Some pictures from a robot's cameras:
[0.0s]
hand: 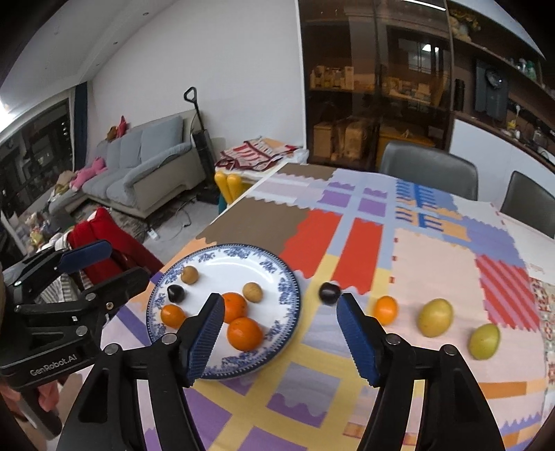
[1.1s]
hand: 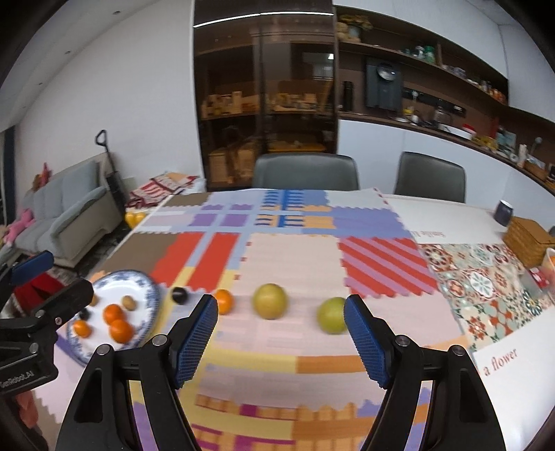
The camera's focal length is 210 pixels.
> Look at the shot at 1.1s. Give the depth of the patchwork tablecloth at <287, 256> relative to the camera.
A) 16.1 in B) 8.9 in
A
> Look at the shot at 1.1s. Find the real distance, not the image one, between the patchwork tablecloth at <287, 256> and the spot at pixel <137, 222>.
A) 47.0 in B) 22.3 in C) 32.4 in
A
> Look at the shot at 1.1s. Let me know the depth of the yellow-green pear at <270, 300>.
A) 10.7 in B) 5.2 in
A
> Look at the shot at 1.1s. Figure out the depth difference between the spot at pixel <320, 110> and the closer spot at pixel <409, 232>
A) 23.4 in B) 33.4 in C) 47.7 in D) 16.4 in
A
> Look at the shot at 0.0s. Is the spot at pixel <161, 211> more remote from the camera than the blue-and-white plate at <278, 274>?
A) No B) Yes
B
